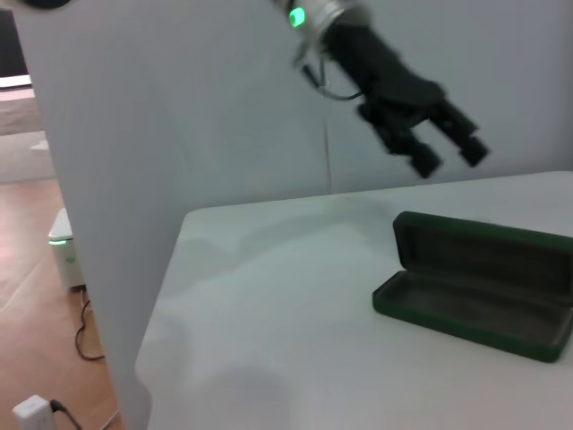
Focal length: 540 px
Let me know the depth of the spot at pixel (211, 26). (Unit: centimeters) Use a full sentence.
The camera's distance to the spot at pixel (211, 26) comes out to 72.1 cm.

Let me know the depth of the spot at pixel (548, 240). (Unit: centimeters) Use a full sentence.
The camera's distance to the spot at pixel (548, 240) comes out to 47.5 cm.

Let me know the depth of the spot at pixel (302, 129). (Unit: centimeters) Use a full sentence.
The camera's distance to the spot at pixel (302, 129) comes out to 78.6 cm.

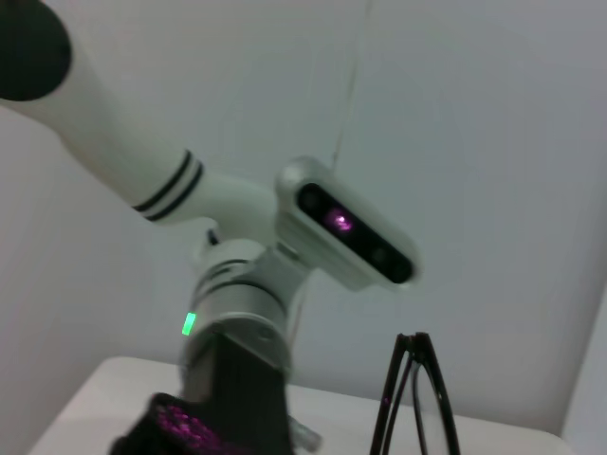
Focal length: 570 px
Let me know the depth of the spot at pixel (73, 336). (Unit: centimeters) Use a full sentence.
The camera's distance to the spot at pixel (73, 336) comes out to 70.1 cm.

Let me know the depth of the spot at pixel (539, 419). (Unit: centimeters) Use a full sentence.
The camera's distance to the spot at pixel (539, 419) comes out to 79.3 cm.

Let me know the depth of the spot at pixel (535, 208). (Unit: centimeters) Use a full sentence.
The camera's distance to the spot at pixel (535, 208) comes out to 72.3 cm.

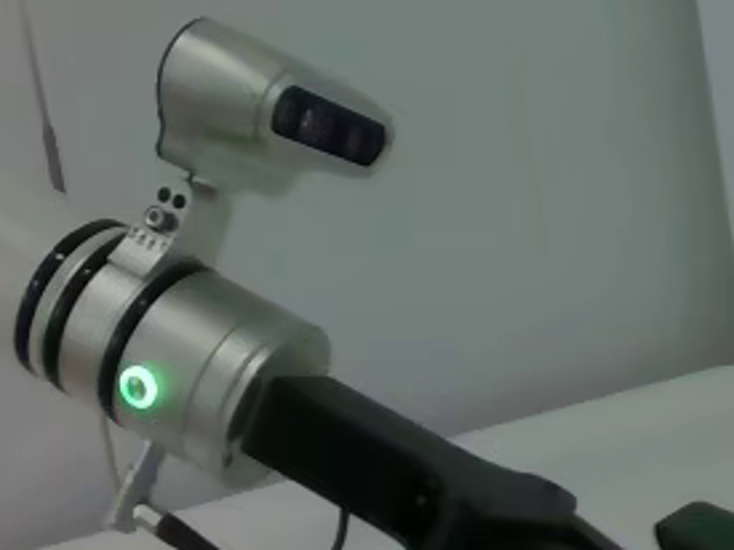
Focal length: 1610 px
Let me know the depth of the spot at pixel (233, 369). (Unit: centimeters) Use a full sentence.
The camera's distance to the spot at pixel (233, 369) comes out to 49.9 cm.

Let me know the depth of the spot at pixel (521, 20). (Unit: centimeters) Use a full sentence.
The camera's distance to the spot at pixel (521, 20) comes out to 90.1 cm.

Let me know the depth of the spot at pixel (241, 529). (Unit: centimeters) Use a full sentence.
The camera's distance to the spot at pixel (241, 529) comes out to 79.2 cm.

